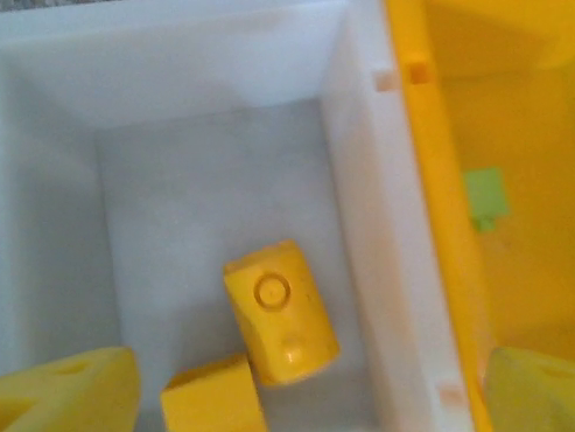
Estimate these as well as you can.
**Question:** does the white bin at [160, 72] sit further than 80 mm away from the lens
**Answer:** Yes

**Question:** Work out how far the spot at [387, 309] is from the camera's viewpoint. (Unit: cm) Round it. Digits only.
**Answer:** 15

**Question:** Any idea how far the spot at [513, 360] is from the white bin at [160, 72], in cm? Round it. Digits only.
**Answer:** 13

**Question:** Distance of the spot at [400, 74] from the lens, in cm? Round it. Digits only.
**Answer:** 13

